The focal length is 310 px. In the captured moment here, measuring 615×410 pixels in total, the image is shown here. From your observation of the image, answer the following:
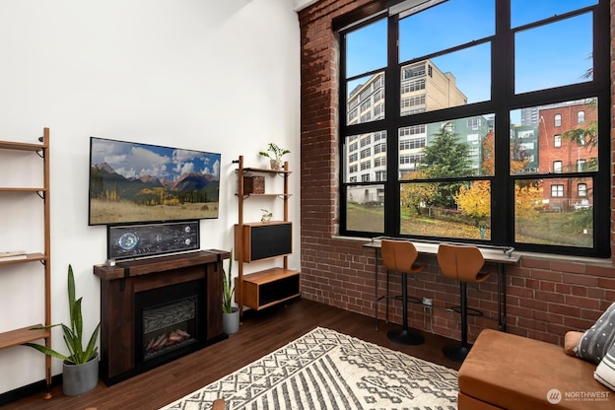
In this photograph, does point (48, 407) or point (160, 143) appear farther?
point (160, 143)

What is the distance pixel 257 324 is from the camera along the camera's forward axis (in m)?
3.80

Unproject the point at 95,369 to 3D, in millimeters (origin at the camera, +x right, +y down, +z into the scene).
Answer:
(-1743, 1345, 2515)

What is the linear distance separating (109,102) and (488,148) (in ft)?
13.0

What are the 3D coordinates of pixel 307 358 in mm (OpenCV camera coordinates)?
(4, 1477, 2976)

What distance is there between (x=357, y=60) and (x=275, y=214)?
8.57ft

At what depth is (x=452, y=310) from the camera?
133 inches

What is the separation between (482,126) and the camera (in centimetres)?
351

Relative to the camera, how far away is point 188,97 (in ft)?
11.5

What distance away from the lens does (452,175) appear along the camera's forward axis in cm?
373

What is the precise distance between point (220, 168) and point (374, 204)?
216 centimetres

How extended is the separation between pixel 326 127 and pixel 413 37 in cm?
162

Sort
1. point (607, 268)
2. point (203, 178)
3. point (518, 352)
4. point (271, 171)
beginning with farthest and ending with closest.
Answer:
point (271, 171) → point (203, 178) → point (607, 268) → point (518, 352)

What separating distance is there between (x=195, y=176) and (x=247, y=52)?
6.27 ft

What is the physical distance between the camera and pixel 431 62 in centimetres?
389

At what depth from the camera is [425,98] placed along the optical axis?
3.94m

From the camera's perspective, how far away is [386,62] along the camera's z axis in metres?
4.26

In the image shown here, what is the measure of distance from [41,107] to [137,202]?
41.3 inches

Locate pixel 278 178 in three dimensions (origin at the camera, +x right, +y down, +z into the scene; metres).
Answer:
(-0.43, -0.39, 4.57)

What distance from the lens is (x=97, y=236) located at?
282 cm

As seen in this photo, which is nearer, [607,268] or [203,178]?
[607,268]

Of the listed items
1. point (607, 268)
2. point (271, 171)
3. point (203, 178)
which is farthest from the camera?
point (271, 171)

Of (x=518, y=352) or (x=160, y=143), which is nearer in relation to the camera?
(x=518, y=352)
